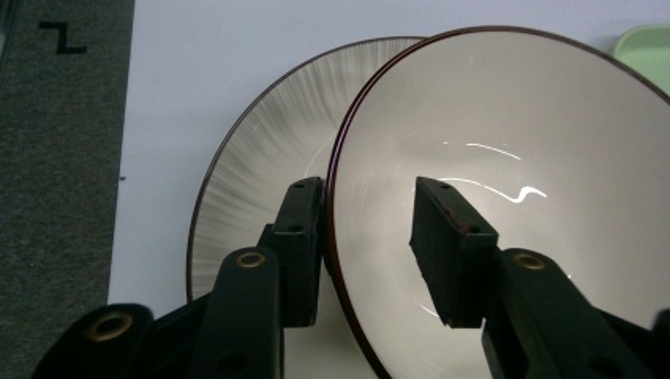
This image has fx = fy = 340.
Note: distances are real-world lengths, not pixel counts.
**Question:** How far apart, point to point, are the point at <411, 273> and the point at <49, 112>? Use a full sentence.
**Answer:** Between the point at <411, 273> and the point at <49, 112>, the distance is 88.7 cm.

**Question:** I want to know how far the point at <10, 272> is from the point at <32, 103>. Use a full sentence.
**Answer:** A string stretched from the point at <10, 272> to the point at <32, 103> would measure 35.2 cm.

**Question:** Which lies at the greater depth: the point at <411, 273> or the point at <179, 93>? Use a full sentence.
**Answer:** Of the point at <411, 273> and the point at <179, 93>, the one sitting further away is the point at <179, 93>.

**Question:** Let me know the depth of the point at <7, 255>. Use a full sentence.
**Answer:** The camera sees the point at <7, 255> at a depth of 64.6 cm.

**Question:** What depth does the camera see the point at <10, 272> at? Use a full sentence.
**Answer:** From where the picture was taken, the point at <10, 272> is about 63.8 cm away.

